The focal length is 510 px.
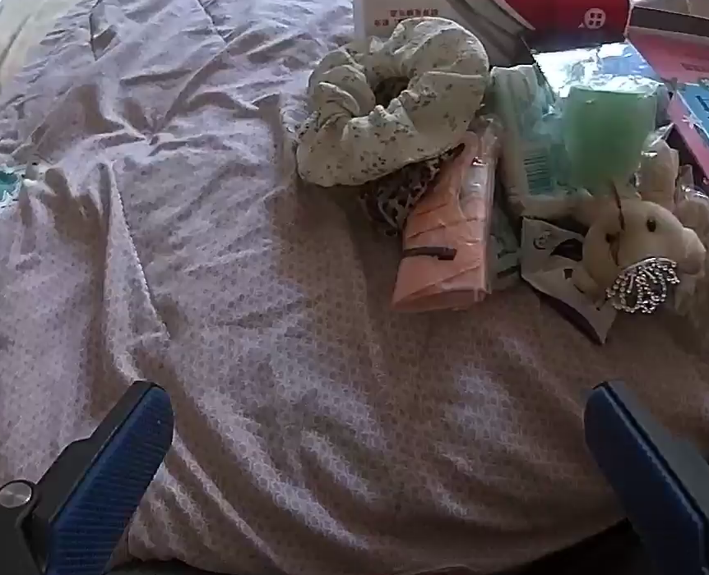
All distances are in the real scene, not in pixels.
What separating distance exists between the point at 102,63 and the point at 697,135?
0.44 m

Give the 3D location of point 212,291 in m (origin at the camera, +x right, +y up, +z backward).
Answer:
(-0.067, -0.002, -0.232)

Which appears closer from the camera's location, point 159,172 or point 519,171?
point 519,171

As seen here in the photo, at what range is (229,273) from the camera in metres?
0.24

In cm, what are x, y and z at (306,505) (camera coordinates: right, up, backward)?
(-2.0, -8.7, -18.7)

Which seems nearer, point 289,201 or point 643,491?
point 643,491

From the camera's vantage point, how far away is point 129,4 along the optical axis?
1.262 feet

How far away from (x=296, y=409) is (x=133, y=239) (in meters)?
0.13

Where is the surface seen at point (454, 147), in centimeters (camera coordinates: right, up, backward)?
(4.5, 6.3, -21.7)

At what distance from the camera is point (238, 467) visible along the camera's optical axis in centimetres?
19.1

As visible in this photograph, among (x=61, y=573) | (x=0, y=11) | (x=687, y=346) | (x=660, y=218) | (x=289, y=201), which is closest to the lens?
(x=61, y=573)

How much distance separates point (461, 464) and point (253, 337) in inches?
4.06

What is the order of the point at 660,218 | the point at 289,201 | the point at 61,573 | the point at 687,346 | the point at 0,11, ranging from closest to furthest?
the point at 61,573
the point at 660,218
the point at 687,346
the point at 289,201
the point at 0,11

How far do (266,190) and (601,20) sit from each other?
233 millimetres

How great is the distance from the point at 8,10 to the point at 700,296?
0.69 m

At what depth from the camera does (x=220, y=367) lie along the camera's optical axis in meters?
0.21

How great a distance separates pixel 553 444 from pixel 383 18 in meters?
0.24

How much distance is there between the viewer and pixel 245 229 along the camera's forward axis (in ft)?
0.82

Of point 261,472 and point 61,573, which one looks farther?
point 261,472

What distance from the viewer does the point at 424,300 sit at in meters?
0.20

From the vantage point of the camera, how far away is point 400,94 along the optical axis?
23.9 centimetres

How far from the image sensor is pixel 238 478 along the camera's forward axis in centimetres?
19.0

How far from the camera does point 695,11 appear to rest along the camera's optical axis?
1.225 feet
